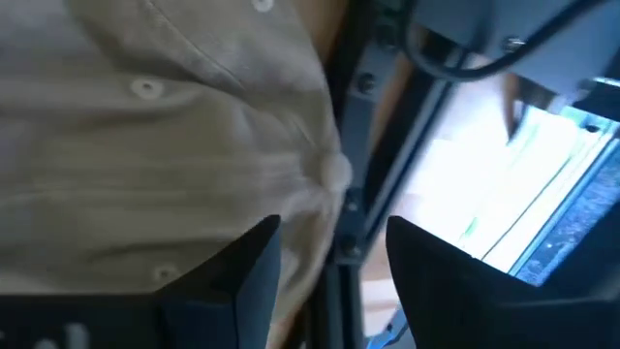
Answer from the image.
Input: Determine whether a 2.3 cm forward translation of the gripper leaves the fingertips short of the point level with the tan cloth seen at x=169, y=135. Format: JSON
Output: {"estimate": true}
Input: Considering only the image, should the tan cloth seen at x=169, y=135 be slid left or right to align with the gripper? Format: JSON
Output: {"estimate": "right"}
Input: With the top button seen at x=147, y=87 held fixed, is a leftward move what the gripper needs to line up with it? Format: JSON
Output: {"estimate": true}
